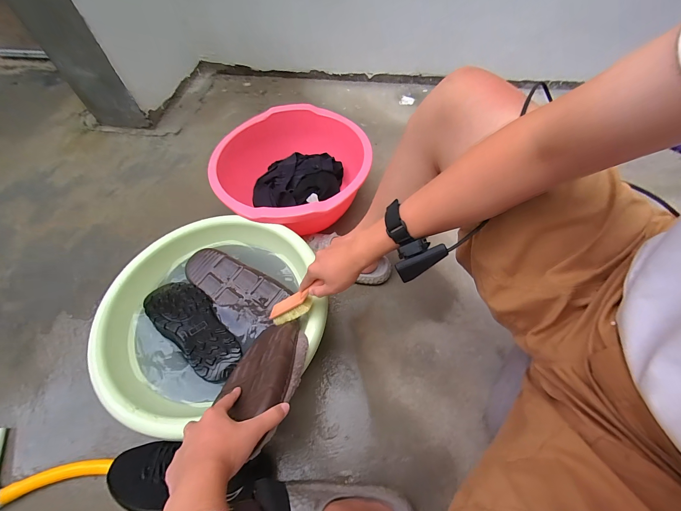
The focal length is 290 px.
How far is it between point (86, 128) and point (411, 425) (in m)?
1.735

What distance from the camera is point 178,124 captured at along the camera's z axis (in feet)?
4.133

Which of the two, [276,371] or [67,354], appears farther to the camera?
[67,354]

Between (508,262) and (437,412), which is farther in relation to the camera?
(437,412)

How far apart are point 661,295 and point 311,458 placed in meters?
0.618

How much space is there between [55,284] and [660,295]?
4.255 feet

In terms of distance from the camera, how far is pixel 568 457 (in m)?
0.269

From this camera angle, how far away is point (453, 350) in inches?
27.43

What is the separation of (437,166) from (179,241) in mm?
618

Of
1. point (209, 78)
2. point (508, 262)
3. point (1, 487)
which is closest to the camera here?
point (508, 262)

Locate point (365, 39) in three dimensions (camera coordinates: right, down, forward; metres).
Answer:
(0.099, -0.871, 1.165)

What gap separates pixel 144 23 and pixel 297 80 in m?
0.637

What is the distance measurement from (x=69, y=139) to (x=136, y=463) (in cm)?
146.3

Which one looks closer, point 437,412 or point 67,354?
point 437,412

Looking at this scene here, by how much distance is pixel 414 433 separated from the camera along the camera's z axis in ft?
2.014

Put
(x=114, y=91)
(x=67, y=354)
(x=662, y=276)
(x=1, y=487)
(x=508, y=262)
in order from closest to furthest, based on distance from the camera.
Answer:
(x=662, y=276) → (x=508, y=262) → (x=1, y=487) → (x=67, y=354) → (x=114, y=91)

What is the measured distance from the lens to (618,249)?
346 mm

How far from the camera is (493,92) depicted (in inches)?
14.46

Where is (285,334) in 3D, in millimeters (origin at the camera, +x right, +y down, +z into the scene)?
(-103, 149, 544)

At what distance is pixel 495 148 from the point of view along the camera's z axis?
0.298 metres

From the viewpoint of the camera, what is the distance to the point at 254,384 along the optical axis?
1.420 ft

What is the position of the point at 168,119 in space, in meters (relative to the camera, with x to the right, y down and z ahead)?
(-0.751, -0.591, 1.261)

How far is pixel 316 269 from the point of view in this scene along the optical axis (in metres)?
0.483
